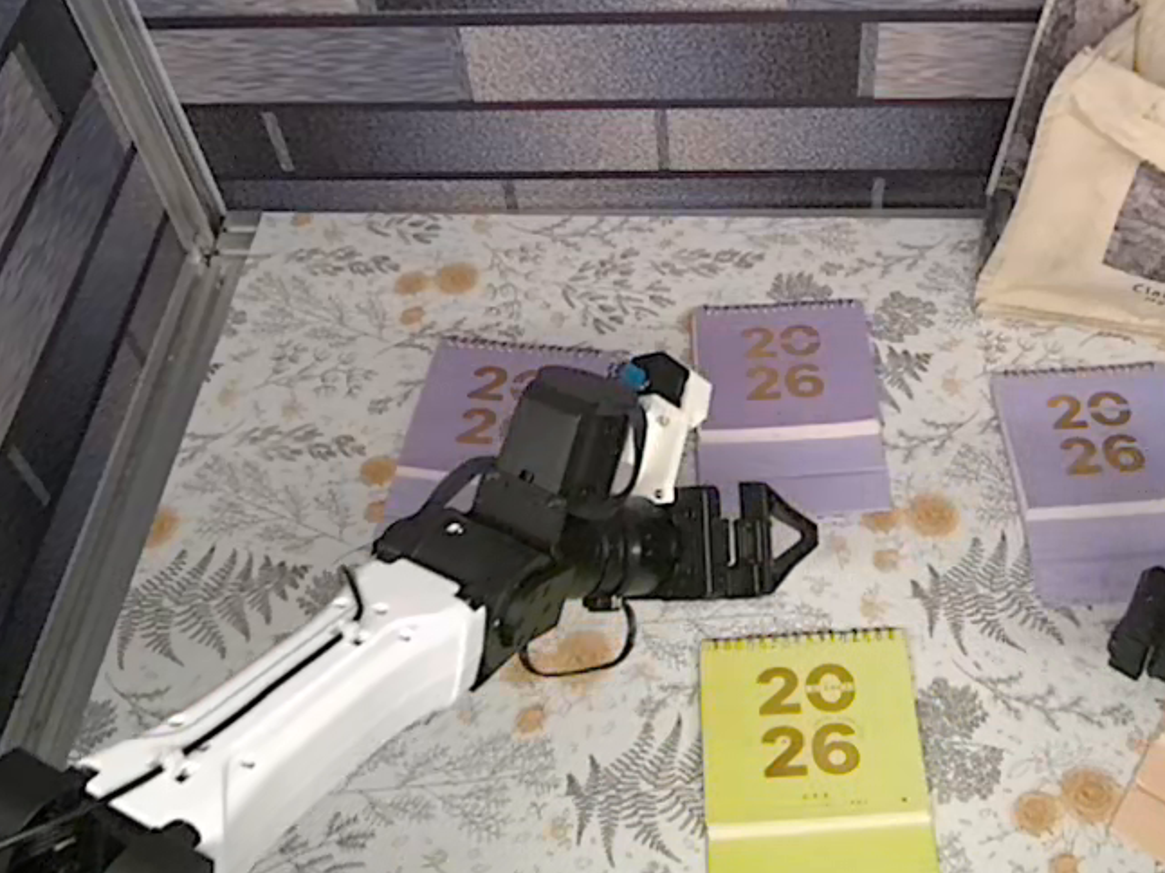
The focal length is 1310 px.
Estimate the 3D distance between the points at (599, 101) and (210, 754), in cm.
78.6
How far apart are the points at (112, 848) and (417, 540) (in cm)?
19.0
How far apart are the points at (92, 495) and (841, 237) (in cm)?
68.8
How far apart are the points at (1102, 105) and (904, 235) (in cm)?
29.0
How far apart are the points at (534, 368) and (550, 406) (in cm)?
45.3
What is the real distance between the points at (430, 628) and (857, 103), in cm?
73.8
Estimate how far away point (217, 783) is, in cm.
46.8
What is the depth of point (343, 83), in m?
1.158
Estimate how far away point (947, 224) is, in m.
1.239
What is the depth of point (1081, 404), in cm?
108.3
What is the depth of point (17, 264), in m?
0.978
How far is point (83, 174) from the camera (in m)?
1.075
